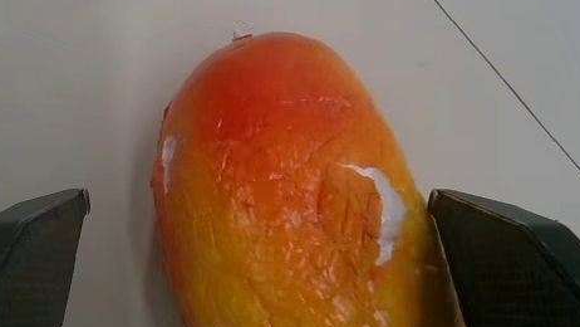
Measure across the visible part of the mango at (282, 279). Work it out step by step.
Real size: about 4.6 cm
Edges: (181, 315), (430, 227)
Apparent size = sqrt((430 - 181)^2 + (315 - 227)^2) = 264 px
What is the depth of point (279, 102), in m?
0.088
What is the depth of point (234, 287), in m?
0.075
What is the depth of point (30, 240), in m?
0.072
